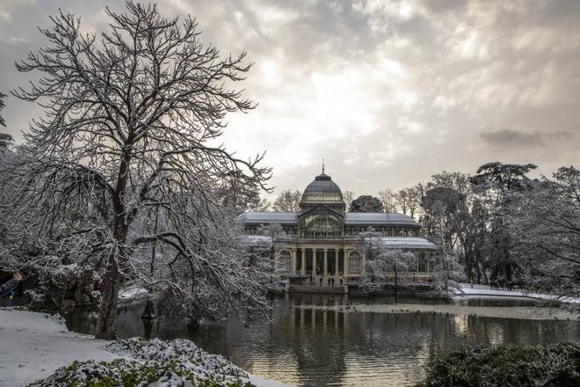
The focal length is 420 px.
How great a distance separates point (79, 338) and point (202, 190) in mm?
4744

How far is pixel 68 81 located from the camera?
32.2ft

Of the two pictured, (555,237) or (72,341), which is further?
(555,237)

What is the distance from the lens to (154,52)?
34.4 ft

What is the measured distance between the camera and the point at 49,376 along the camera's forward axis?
20.6 ft

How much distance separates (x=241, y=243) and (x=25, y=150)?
20.4m

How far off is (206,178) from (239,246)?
56.3 feet

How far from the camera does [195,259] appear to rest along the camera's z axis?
1011 cm

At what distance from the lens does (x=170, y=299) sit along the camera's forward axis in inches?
754

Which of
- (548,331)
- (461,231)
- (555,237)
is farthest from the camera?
(461,231)

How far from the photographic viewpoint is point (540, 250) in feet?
45.0

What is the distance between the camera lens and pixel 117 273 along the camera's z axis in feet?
34.9

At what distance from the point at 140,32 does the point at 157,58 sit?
2.37 ft

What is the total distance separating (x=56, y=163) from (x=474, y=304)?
34409mm

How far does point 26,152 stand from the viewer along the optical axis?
408 inches

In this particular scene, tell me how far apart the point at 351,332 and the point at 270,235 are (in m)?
32.7

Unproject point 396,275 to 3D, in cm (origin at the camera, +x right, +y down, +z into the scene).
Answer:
(1198, 922, 4741)

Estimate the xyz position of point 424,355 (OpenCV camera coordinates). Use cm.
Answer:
(512, 615, 1603)

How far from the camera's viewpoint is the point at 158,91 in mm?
10734

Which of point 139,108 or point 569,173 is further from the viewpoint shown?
point 569,173

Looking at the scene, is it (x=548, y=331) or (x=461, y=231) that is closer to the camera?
(x=548, y=331)

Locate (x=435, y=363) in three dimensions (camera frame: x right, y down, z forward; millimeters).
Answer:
(3270, 3824, 9500)

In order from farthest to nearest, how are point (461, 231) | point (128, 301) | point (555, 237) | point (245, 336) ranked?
point (461, 231) > point (128, 301) > point (245, 336) > point (555, 237)
